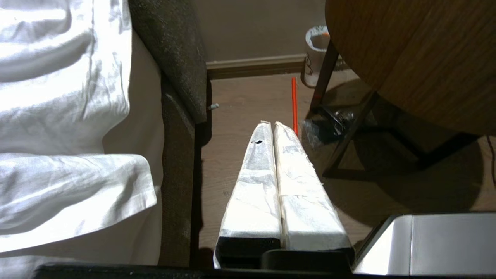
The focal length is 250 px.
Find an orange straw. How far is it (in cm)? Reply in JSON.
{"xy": [294, 104], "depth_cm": 87.9}
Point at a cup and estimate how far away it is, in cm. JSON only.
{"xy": [315, 54], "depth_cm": 74.2}
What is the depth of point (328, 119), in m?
0.823
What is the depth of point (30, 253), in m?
0.188
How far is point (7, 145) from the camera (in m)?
0.171
